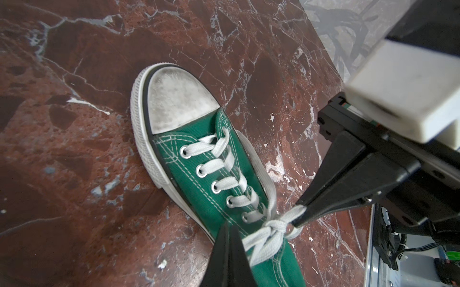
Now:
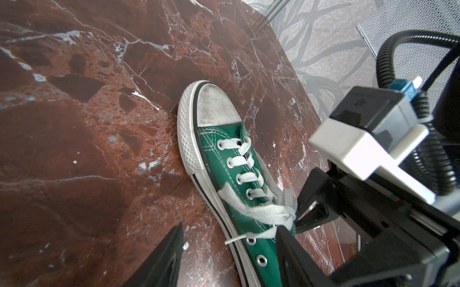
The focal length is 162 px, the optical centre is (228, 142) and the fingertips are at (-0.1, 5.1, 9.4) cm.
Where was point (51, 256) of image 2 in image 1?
out of view
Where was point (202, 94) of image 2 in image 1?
[153, 88]
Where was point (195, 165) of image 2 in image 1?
[160, 179]
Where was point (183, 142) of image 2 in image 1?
[141, 153]
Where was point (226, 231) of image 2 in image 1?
[209, 237]
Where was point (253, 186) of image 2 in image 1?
[234, 194]
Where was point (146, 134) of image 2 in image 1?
[96, 150]
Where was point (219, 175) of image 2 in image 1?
[187, 190]
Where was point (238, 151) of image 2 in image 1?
[211, 152]
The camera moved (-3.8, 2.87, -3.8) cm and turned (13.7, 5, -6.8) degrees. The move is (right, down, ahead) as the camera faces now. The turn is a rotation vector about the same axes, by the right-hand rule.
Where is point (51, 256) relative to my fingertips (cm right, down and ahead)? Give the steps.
Same point in image 1: out of view, so can't triangulate
Depth ≈ 8.9 cm
Right of the camera ≈ -9.8 cm
Down from the camera ≈ 5.9 cm
Offset = (right, down, depth) − fingertips = (-9.8, 5.9, 8.9) − (-0.1, 5.1, 9.4) = (-9.7, 0.8, -0.5) cm
Between the fingers? no
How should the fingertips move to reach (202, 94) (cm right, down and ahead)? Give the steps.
Same point in image 1: (153, 88)
Lens distortion: small
With the camera's turn undone = (153, 88) rotated by (-13.7, -5, 6.8) degrees = (145, 118)
Shift in x = 145 − 202 = -57 px
Pixels from centre = 145 − 228 = -83 px
Depth = (focal length × move right − pixels from centre × move ahead) ÷ shift = (162 × (-3.8) − (-83) × (-3.8)) ÷ (-57) = (-615.6 − 315.4) ÷ (-57) = -931 ÷ (-57) = 16.3 cm
Right of the camera ≈ -2.6 cm
Down from the camera ≈ -4.5 cm
Offset = (right, down, depth) − fingertips = (-2.6, -4.5, 16.3) − (-0.1, 5.1, 9.4) = (-2.5, -9.6, 6.9) cm
Between the fingers? no
